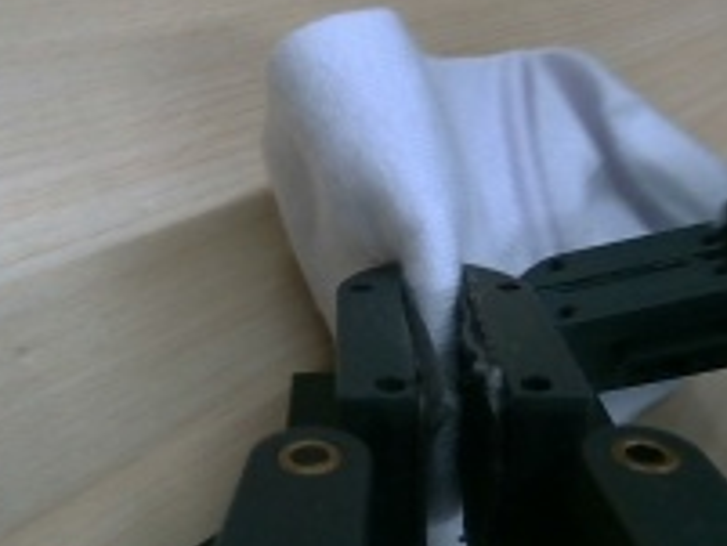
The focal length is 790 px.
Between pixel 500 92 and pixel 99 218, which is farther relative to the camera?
pixel 500 92

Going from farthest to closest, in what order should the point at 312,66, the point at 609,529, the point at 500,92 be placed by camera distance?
the point at 500,92
the point at 312,66
the point at 609,529

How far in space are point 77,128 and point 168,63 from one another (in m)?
0.024

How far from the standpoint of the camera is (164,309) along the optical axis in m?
0.123

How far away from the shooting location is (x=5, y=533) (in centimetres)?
9.8

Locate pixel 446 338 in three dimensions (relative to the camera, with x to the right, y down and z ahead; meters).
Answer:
(0.011, 0.008, 0.102)

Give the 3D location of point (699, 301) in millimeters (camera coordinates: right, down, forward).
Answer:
(50, 4, 117)

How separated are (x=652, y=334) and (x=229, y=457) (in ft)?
0.226

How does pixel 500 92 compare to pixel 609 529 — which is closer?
pixel 609 529

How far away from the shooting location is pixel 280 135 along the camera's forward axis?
4.62 inches

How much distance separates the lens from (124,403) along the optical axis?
11.3 centimetres

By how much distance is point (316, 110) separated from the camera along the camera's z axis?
108 millimetres

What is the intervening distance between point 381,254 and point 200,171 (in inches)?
1.67

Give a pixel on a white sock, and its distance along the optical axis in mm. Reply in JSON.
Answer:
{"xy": [396, 128], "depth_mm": 108}

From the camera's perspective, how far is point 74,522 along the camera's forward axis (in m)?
0.103

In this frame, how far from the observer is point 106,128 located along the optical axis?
0.417ft

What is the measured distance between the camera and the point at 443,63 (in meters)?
0.176

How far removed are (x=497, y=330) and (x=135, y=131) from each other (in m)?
0.074
